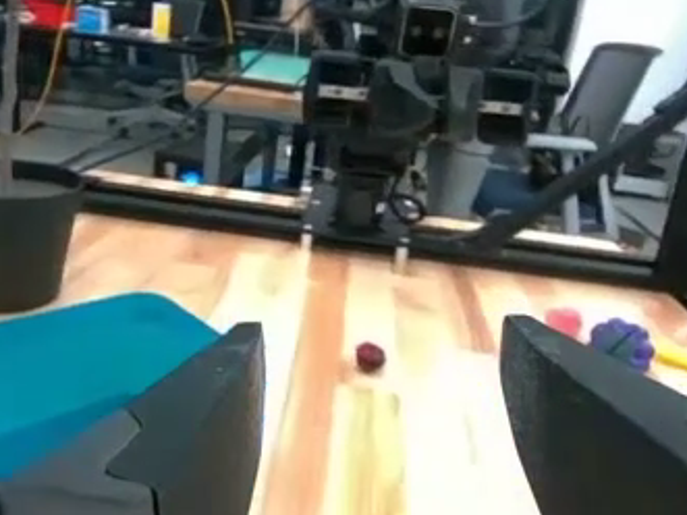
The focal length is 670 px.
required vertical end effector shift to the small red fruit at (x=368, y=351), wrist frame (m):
down: 0.21
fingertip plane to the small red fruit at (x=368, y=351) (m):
0.36
